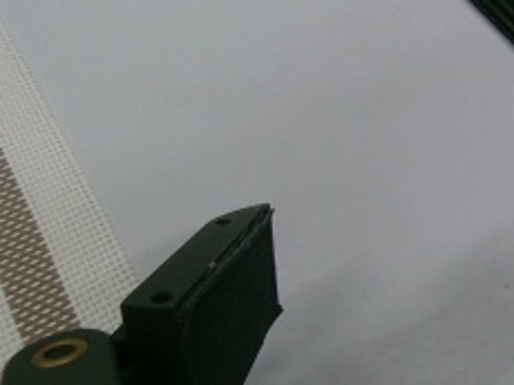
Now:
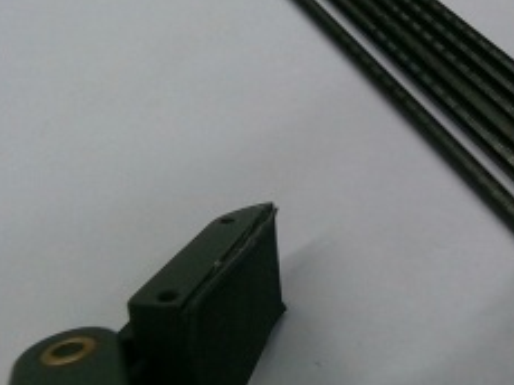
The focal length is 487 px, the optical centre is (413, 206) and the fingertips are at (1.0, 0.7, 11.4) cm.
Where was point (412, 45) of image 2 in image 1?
out of view
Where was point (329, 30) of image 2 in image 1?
[488, 21]
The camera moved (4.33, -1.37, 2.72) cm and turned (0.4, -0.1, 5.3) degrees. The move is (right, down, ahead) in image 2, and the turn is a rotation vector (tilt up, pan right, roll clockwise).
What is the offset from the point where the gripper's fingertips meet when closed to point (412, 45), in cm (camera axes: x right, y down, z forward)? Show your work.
Same point in image 1: out of view, so can't triangulate
Estimated depth ≈ 13.3 cm
Right of the camera = (x - centre x) · depth / focal length = (412 - 413) · 13.3 / 487 = 0.0 cm
Down from the camera = (y - centre y) · depth / focal length = (45 - 206) · 13.3 / 487 = -4.4 cm
From the fingertips = (right, down, depth) - fingertips = (0.0, -4.4, 13.3) - (1.0, 0.7, 11.4) = (-1.0, -5.1, 1.9) cm
Between the fingers? no
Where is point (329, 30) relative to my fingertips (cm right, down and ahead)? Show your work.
Same point in image 1: (488, 21)
Lens distortion: small
Without the rotation = (488, 21) rotated by (-0.4, 0.1, -5.3) degrees = (471, 19)
Shift in x = 471 - 329 = 142 px
Pixels from centre = 471 - 413 = 58 px
Depth = (focal length · move right - pixels from centre · move ahead) / shift = (487 · 4.33 - 58 · 2.72) / 142 = (2108.71 - 157.76) / 142 = 1950.95 / 142 = 13.7 cm
Right of the camera = (x - centre x) · depth / focal length = (329 - 413) · 13.7 / 487 = -2.4 cm
Down from the camera = (y - centre y) · depth / focal length = (30 - 206) · 13.7 / 487 = -5.0 cm
From the fingertips = (right, down, depth) - fingertips = (-2.4, -5.0, 13.7) - (1.0, 0.7, 11.4) = (-3.4, -5.7, 2.3) cm
Between the fingers? no
